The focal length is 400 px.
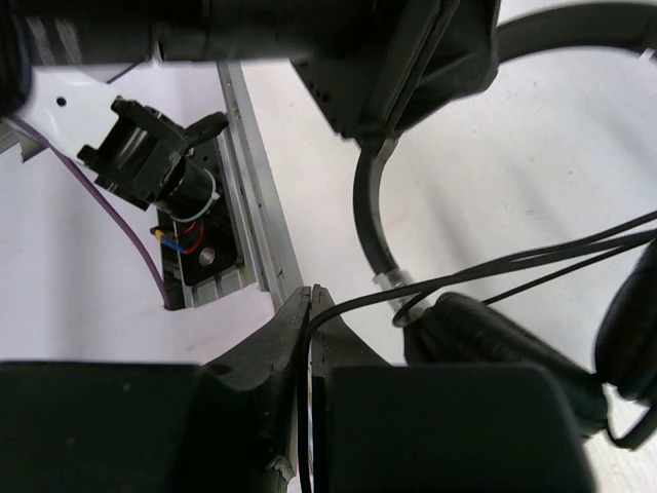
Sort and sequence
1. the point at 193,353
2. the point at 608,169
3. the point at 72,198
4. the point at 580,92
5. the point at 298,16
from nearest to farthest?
the point at 298,16
the point at 608,169
the point at 580,92
the point at 193,353
the point at 72,198

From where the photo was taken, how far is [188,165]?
15.78 inches

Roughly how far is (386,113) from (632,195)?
0.887 feet

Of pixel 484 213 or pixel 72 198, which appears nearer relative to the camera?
pixel 484 213

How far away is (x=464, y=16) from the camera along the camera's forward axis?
0.473 feet

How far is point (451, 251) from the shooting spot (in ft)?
1.104

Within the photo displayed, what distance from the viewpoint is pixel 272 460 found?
0.202 ft

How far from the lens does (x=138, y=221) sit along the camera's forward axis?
0.494 m

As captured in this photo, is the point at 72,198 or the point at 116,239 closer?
the point at 116,239

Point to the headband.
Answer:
[365, 205]

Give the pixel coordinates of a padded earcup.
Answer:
(493, 339)

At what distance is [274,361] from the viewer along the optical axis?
0.266 feet

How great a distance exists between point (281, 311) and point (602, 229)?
11.29 inches

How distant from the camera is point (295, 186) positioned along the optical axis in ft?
1.384

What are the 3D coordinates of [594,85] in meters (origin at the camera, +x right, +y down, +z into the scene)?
(0.226, -0.142, 0.338)

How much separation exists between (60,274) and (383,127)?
53.9cm

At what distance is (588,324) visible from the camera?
28.2 centimetres

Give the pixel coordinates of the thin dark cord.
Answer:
[482,270]

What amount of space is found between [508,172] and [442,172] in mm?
55

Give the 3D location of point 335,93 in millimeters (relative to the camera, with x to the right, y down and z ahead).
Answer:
(2, -53, 133)
